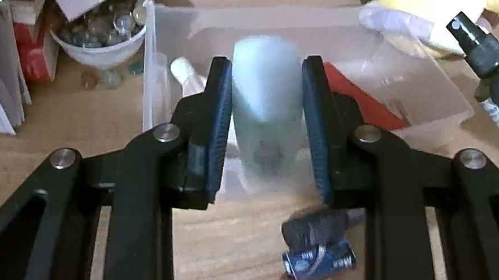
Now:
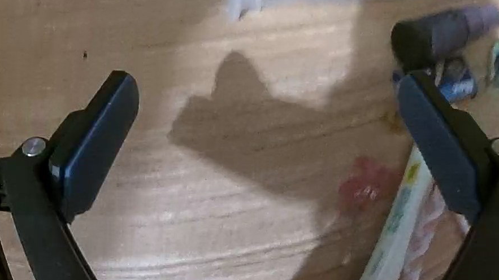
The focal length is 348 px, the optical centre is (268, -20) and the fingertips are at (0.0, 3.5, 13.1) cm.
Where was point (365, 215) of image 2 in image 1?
out of view
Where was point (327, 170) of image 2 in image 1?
out of view
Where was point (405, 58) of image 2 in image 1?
[291, 245]
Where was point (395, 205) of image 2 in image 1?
out of view
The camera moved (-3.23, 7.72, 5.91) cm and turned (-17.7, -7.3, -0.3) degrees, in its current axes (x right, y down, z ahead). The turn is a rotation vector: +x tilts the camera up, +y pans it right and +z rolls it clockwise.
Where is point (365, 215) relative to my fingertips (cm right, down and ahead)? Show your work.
Same point in image 1: out of view, so can't triangulate
Estimated depth: about 12.7 cm
Right of the camera: about 4.4 cm
Down from the camera: about 10.7 cm
From the fingertips = (right, down, depth) - fingertips = (4.4, 10.7, 12.7) - (0.0, 3.5, 13.1) = (4.4, 7.2, -0.4) cm
Would the fingertips close on that exact spot? no
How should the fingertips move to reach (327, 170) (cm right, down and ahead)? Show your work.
Same point in image 1: out of view, so can't triangulate
Estimated depth: about 14.2 cm
Right of the camera: about 2.7 cm
Down from the camera: about 8.8 cm
From the fingertips = (right, down, depth) - fingertips = (2.7, 8.8, 14.2) - (0.0, 3.5, 13.1) = (2.7, 5.3, 1.1) cm
Would the fingertips close on that exact spot? no
